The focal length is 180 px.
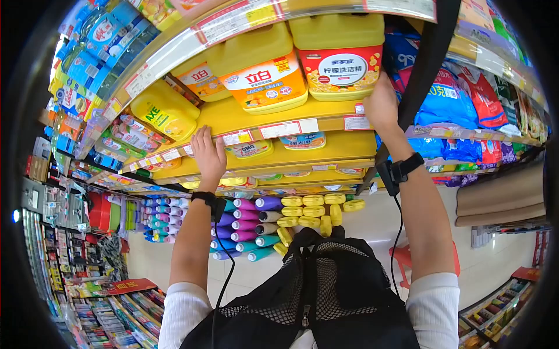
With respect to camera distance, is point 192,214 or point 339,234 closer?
point 192,214

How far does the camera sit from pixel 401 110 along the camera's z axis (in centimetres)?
27.6

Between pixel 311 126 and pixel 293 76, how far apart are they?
11.6 cm

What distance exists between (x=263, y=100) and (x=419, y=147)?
0.533 meters

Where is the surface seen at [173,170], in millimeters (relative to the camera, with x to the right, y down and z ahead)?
(-589, -52, 806)

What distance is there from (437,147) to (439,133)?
0.726 ft

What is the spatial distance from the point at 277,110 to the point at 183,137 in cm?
30.0

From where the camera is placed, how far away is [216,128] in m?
0.421

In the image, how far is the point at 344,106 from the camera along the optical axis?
0.339 metres

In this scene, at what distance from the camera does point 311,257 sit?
393 mm

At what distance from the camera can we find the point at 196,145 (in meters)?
0.420

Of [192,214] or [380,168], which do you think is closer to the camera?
[380,168]

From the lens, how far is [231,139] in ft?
1.361

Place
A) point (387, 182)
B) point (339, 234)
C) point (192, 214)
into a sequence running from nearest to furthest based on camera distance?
1. point (387, 182)
2. point (192, 214)
3. point (339, 234)

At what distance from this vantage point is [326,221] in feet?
3.737

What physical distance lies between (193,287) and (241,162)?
1.675 ft

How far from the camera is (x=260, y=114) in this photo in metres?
0.359

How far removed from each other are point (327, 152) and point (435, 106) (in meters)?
0.385

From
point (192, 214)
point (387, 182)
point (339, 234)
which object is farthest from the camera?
point (339, 234)

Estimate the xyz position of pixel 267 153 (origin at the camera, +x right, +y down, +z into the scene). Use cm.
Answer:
(-6.4, -9.6, 63.7)

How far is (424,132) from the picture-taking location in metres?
0.336

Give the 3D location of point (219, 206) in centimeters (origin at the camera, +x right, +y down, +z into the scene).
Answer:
(-17.4, 6.9, 44.5)
